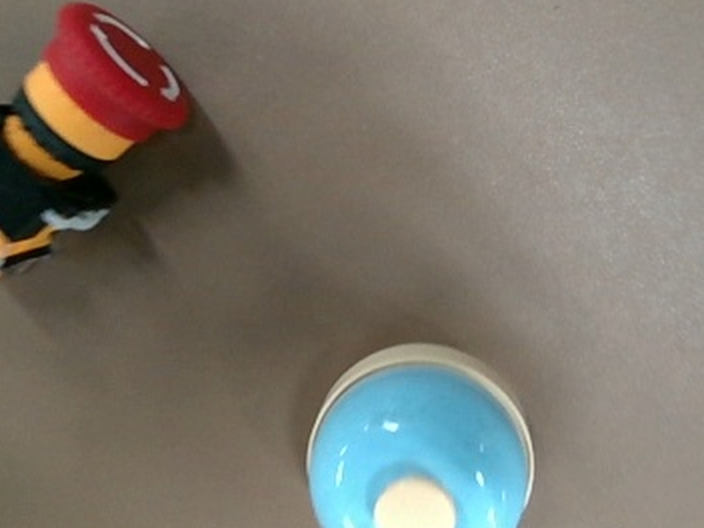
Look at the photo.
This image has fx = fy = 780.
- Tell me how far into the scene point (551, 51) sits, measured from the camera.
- 8 in
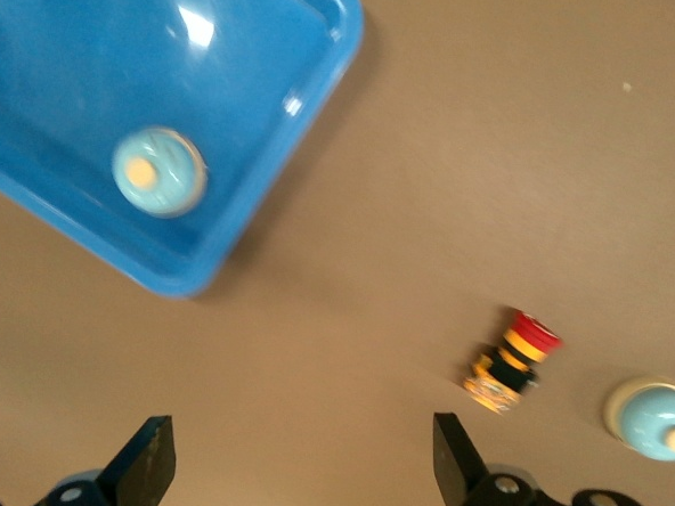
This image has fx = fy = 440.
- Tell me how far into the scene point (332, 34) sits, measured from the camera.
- 12 in
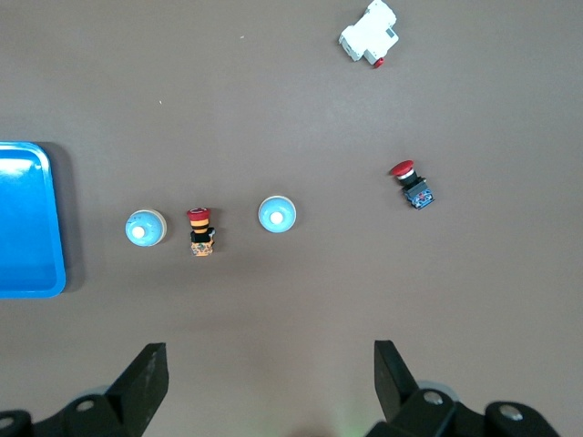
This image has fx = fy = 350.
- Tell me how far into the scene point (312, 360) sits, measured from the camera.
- 26 in
